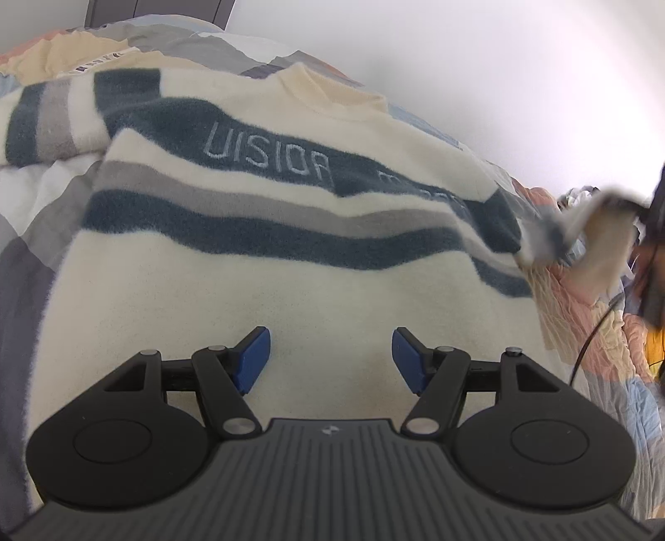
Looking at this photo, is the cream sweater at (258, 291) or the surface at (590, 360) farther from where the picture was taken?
That's the surface at (590, 360).

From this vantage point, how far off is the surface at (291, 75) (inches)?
The surface at (291, 75) sits about 14.6in away.

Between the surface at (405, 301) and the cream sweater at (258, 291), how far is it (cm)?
About 9.7cm.

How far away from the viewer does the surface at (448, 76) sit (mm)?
Roughly 916mm.

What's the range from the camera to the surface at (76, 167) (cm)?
Close to 17.0cm.

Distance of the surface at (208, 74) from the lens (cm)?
The depth is 32.6cm.

